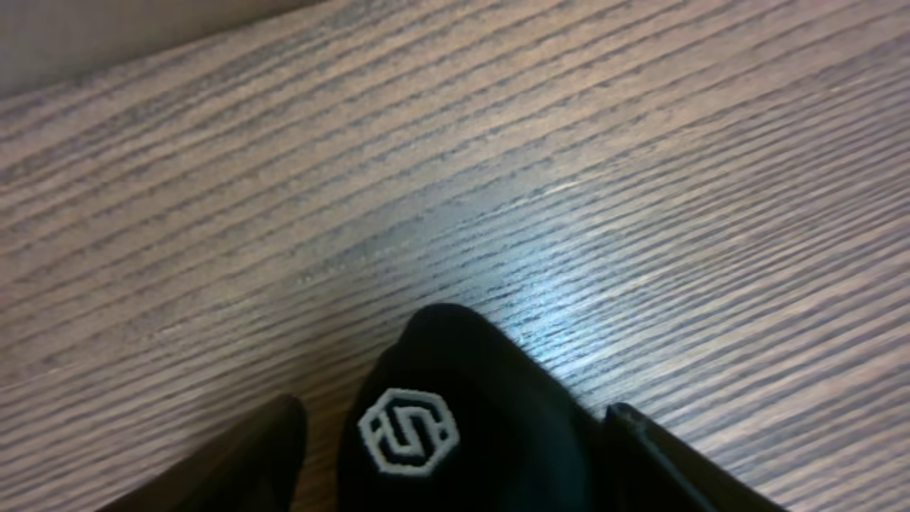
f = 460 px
the small white logo fingertip range: 0.4 inches
